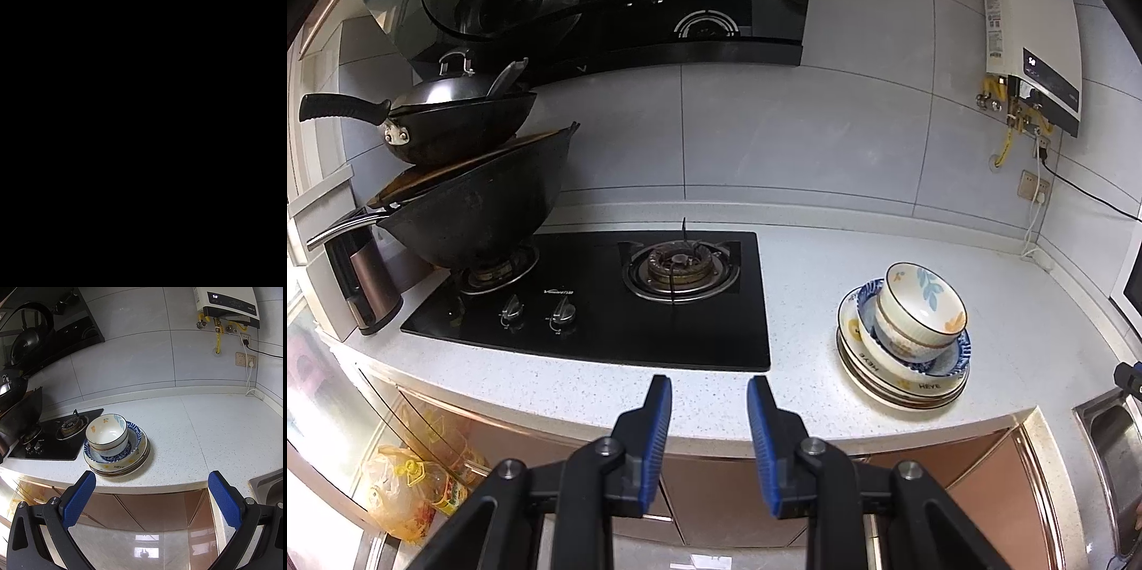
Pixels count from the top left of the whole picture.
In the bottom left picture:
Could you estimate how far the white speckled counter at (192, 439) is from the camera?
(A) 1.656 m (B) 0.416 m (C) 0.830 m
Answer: B
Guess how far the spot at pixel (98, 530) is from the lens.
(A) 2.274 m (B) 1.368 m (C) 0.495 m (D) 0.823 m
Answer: D
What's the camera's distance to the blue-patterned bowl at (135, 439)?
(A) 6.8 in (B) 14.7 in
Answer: B
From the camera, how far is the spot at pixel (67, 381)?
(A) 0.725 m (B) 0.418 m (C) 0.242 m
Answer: A
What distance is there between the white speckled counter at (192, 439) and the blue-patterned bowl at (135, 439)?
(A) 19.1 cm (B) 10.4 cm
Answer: A
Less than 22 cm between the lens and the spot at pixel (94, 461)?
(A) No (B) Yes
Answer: A
